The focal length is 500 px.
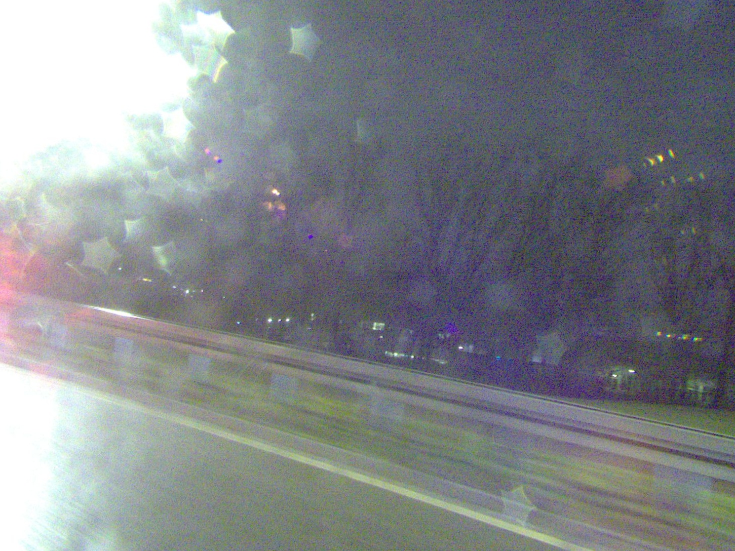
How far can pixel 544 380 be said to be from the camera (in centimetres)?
4936

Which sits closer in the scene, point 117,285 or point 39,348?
point 39,348

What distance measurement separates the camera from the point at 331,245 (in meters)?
52.4

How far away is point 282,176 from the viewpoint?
64.3 metres

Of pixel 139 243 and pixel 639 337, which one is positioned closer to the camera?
pixel 139 243

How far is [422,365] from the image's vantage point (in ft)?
155

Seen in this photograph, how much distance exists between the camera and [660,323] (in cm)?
4433

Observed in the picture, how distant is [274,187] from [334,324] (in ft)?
69.3

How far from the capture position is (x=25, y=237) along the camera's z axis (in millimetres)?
25835

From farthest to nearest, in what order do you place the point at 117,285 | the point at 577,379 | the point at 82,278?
the point at 577,379
the point at 117,285
the point at 82,278

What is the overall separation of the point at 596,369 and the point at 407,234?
1065 inches

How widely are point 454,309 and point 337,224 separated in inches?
755

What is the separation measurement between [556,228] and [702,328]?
52.5ft

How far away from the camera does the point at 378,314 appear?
4211 cm

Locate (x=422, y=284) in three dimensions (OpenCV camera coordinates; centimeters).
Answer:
(492, 83, 4477)

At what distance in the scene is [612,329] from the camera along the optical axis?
43625 millimetres

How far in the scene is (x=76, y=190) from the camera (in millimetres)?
34987

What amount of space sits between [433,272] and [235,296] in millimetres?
19587

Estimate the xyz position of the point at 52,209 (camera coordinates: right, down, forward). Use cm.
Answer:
(-2113, -426, 3399)

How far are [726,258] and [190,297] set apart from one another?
60.9 meters

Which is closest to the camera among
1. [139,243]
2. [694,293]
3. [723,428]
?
[723,428]

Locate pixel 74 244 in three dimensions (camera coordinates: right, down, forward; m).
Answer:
(-19.48, -1.94, 33.58)
